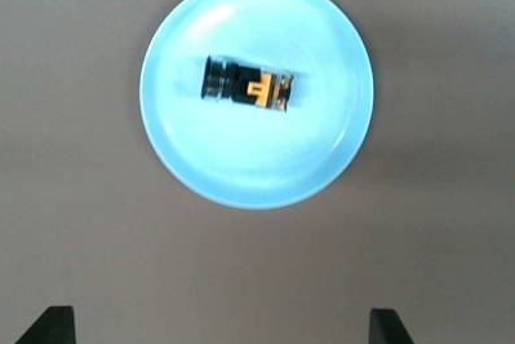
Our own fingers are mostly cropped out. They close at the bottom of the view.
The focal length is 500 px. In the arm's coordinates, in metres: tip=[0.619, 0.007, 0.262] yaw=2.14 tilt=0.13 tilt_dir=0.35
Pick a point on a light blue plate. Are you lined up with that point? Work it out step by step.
Light blue plate: at (247, 157)
Going straight down, the gripper lands at: (250, 151)
Gap right in the picture ≈ -0.003 m
Gap up in the picture ≈ -0.005 m
Picture right, in the arm's axes = (cos(yaw), sin(yaw)) = (cos(2.14), sin(2.14)) = (-0.539, 0.842)
Picture up, in the arm's axes = (-sin(yaw), cos(yaw)) = (-0.842, -0.539)
Move = gap right * picture right + gap up * picture up = -0.003 * (-0.539, 0.842) + (-0.005) * (-0.842, -0.539) = (0.006, 0.000) m
Target = tip + move = (0.619, 0.007) + (0.006, 0.000) = (0.625, 0.007) m
Distance to move = sqrt(0.006^2 + 0.000^2) = 0.006 m
Lined up (within 0.02 m)? 0.006 < 0.02, so yes
